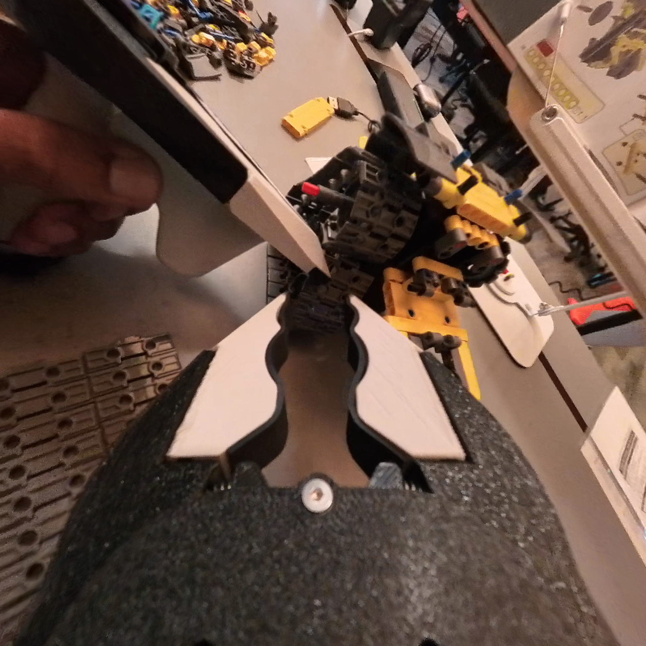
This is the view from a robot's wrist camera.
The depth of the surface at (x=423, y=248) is 14.8 cm.
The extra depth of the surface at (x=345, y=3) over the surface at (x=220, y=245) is 35.5 cm.
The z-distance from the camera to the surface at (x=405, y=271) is 15.7 cm.
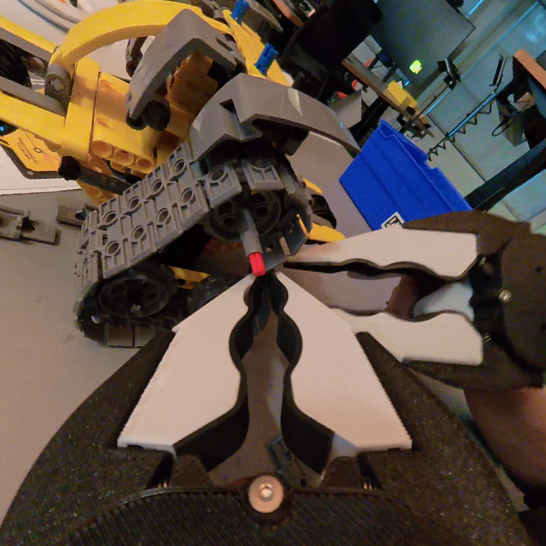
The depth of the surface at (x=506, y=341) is 14.9 cm.
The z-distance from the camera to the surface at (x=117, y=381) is 7.5 cm.
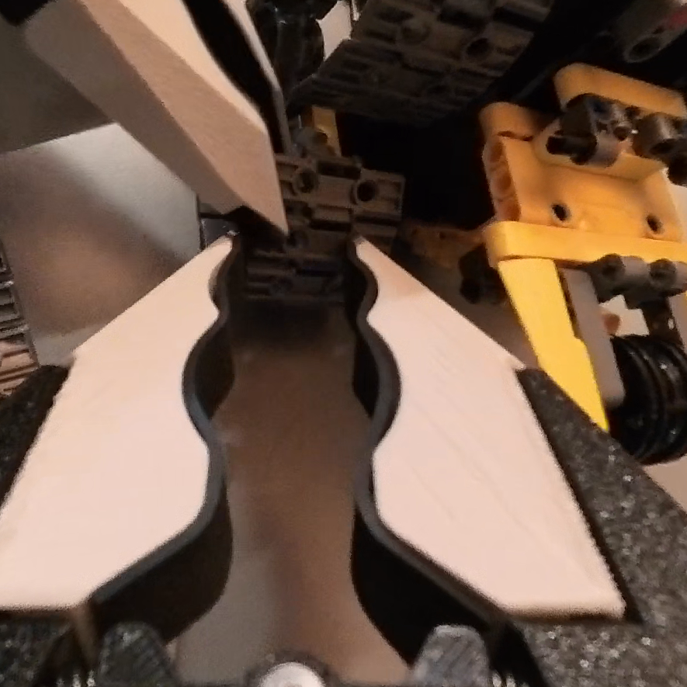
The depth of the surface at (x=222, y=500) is 7.6 cm.
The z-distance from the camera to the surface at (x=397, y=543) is 7.2 cm.
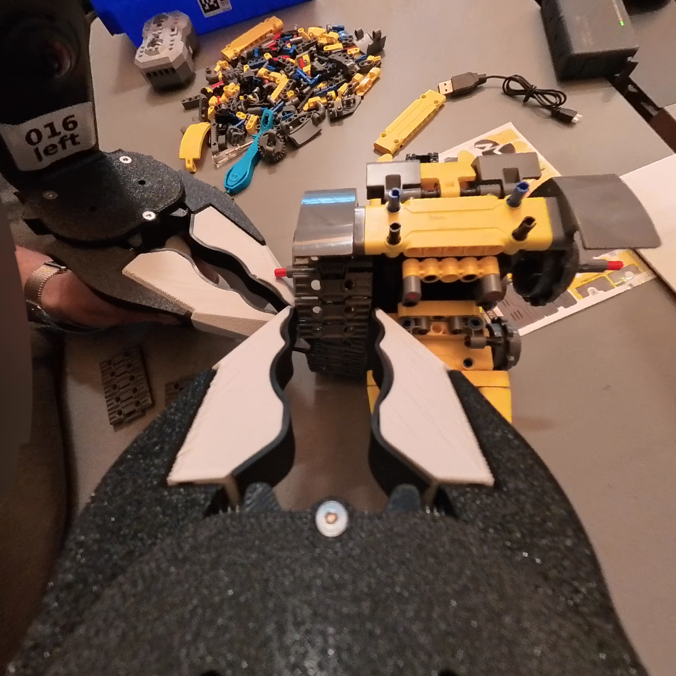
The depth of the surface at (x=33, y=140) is 12.8 cm.
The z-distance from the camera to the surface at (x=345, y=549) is 4.8 cm.
